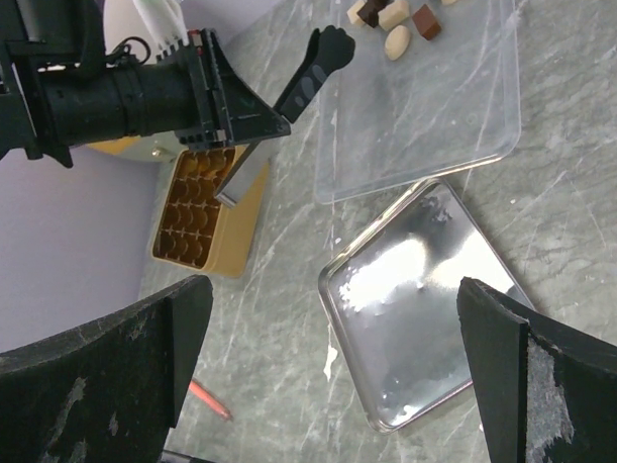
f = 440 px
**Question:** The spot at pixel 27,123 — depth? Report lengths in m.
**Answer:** Looks like 0.318m.

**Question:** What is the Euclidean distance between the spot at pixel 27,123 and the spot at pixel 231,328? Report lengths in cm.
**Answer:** ~36.6cm

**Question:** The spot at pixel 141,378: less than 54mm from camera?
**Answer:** No

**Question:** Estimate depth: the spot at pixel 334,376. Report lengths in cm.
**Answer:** It's about 45.2cm away.

